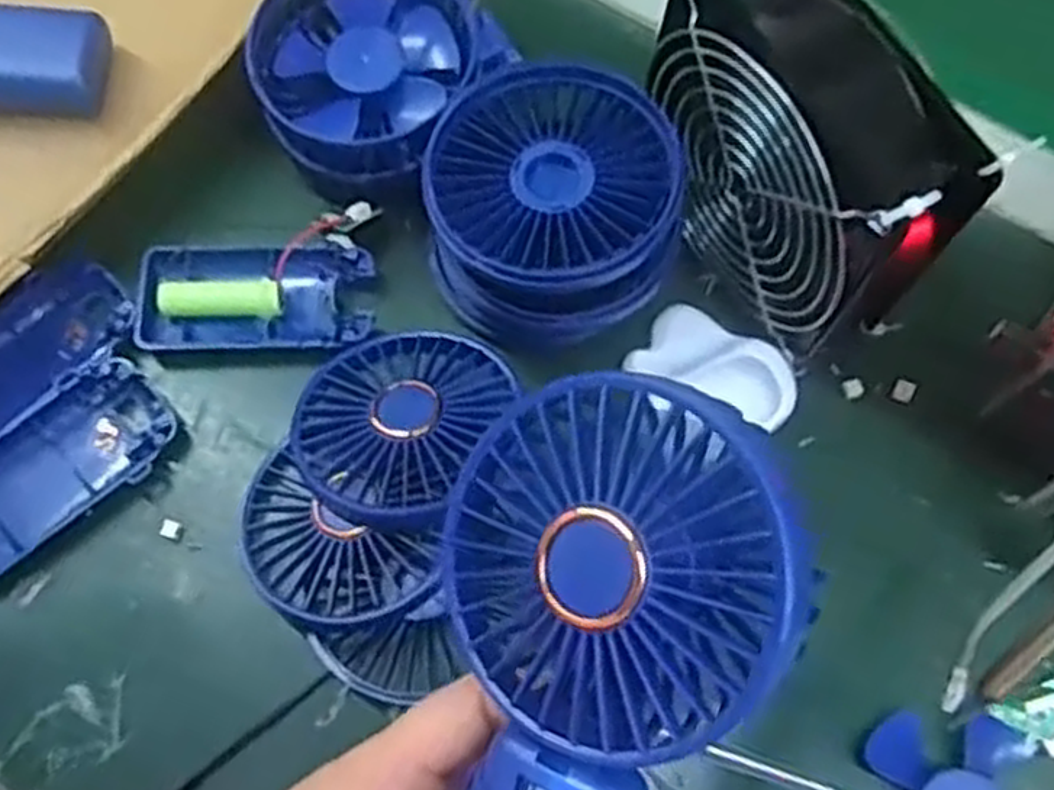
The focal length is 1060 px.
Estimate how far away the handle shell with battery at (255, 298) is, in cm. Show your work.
Edges: (138, 290), (375, 287)
Physical size ≈ 9.6 cm
Apparent size = √((375 − 138)² + (290 − 287)²) = 237 px
Distance from the camera = focal length × physical size ÷ apparent size = 1060 × 9.6 ÷ 237 = 42.9 cm
